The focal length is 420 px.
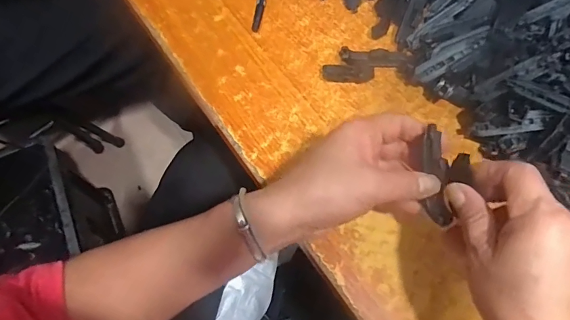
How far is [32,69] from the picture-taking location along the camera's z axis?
0.551m

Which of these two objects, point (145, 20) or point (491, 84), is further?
point (145, 20)

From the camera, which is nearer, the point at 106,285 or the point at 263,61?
the point at 106,285

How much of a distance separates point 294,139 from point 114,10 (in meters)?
0.356

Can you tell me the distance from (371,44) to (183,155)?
279 mm

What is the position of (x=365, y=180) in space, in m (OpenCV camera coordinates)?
(0.057, 0.014, 0.304)

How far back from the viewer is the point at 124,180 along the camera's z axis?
1.022 m

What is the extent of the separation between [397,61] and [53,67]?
47.0 centimetres

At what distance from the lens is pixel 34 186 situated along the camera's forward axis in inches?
30.87

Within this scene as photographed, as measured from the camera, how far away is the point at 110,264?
11.91 inches

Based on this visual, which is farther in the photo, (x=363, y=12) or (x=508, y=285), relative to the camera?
(x=363, y=12)

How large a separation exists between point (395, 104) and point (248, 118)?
0.498 feet

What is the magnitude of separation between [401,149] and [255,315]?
0.888ft

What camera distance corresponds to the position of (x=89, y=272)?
299 mm

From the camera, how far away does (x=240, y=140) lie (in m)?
0.414

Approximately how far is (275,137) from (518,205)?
21.9cm

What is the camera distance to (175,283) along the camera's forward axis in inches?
12.38

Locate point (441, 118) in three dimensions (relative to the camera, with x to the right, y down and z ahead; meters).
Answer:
(0.158, -0.043, 0.433)

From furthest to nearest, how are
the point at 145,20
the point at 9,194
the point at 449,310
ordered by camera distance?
the point at 9,194 → the point at 145,20 → the point at 449,310

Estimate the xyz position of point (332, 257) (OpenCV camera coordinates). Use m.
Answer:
(0.042, 0.086, 0.379)

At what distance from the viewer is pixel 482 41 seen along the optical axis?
41.5 cm

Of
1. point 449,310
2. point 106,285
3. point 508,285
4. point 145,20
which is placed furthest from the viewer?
point 145,20

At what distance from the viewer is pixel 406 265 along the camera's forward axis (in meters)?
0.382
